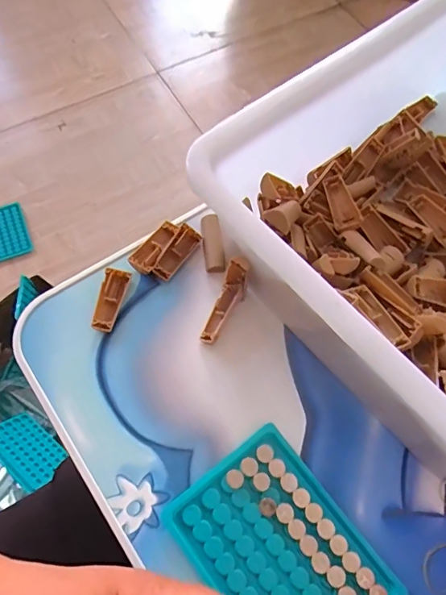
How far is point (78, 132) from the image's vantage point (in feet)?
3.76

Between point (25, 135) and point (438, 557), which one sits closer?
point (438, 557)

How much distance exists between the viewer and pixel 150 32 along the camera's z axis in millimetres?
1494

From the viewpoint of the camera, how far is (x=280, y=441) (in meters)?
0.31

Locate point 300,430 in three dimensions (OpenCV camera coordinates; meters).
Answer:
(0.055, 0.095, 0.322)

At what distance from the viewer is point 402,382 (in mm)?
270

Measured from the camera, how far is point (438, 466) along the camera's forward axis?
31.2cm

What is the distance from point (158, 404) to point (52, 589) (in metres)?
0.13

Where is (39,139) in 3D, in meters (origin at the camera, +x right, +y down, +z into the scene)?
(-0.452, -0.390, 1.118)

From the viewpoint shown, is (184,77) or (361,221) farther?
(184,77)

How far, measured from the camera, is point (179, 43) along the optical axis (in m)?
1.39

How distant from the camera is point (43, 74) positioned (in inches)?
44.15

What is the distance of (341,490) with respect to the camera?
12.06 inches

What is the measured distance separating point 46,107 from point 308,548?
3.848ft

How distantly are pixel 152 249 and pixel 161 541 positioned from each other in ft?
0.68

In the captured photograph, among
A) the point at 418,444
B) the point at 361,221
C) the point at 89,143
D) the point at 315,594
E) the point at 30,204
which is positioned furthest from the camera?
the point at 89,143

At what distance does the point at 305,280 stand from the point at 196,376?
0.11 m

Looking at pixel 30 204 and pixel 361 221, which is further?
pixel 30 204

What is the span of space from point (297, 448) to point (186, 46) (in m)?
1.38

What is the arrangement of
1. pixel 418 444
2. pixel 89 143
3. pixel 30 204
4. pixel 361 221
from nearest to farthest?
pixel 418 444 < pixel 361 221 < pixel 30 204 < pixel 89 143

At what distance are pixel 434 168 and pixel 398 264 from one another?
0.448ft

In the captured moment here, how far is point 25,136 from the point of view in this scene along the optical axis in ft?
3.72

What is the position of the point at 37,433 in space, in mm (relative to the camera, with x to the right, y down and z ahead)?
(-294, 215, 717)
